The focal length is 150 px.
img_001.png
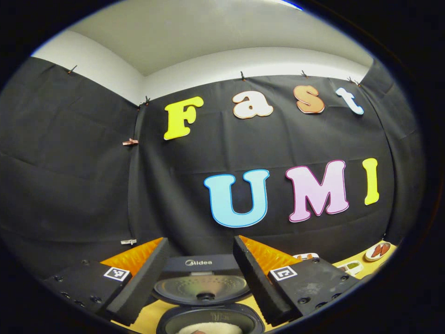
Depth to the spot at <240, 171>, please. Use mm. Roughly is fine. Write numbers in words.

seven hundred twenty-eight millimetres

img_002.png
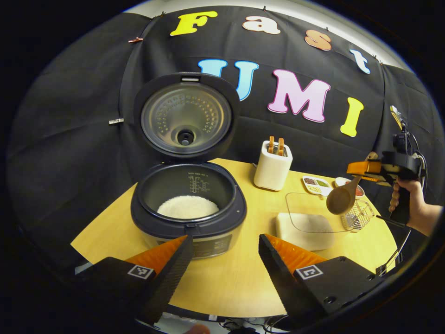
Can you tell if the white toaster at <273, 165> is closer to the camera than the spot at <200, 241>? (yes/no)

no

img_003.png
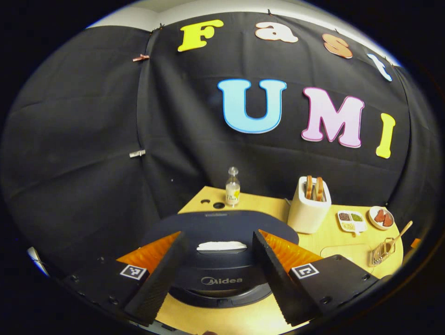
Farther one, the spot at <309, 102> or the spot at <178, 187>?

the spot at <178, 187>

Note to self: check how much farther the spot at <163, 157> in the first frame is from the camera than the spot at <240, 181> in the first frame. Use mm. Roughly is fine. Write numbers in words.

one hundred fifty-nine millimetres

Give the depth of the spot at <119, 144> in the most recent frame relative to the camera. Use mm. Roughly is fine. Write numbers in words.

six hundred sixty-six millimetres

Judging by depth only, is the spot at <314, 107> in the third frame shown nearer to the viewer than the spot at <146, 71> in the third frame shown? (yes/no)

yes

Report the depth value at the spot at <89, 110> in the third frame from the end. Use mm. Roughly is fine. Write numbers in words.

five hundred sixty-three millimetres

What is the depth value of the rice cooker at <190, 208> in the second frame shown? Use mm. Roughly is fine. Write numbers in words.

three hundred seventy-one millimetres

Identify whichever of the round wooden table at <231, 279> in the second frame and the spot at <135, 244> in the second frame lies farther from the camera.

the spot at <135, 244> in the second frame

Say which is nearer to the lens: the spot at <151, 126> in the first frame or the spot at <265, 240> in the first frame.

the spot at <265, 240> in the first frame

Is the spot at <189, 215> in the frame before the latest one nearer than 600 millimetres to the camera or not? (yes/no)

yes

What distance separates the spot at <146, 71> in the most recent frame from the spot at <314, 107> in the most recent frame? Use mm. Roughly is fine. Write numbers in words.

one thousand seventeen millimetres

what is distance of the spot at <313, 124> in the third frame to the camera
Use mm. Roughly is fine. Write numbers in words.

five hundred seventy-four millimetres

